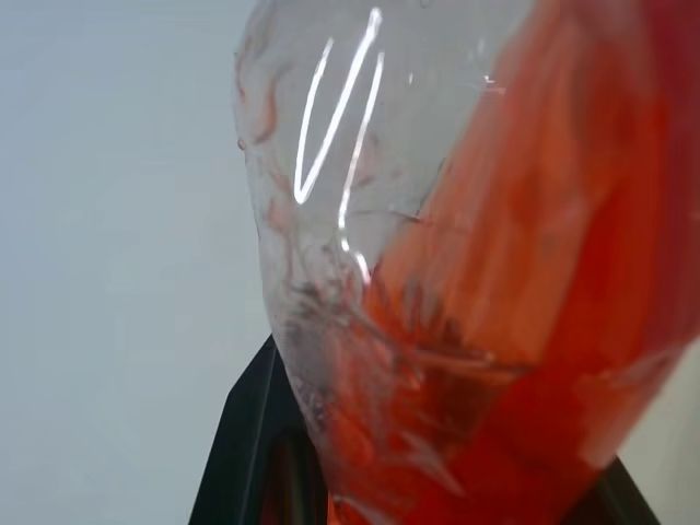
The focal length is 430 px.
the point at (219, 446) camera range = 2.4 inches
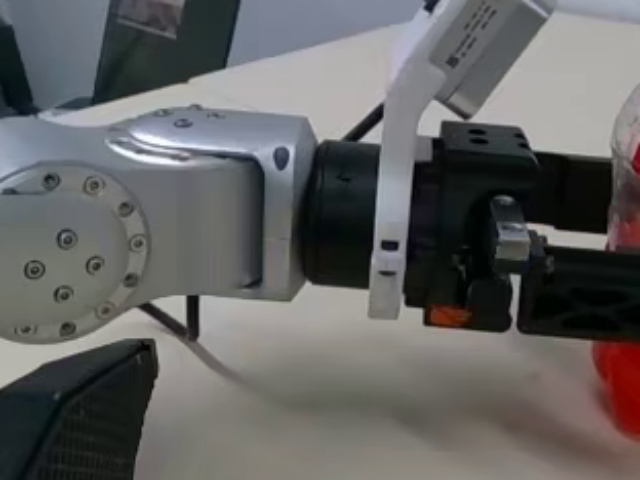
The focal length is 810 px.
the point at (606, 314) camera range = 8.7 inches
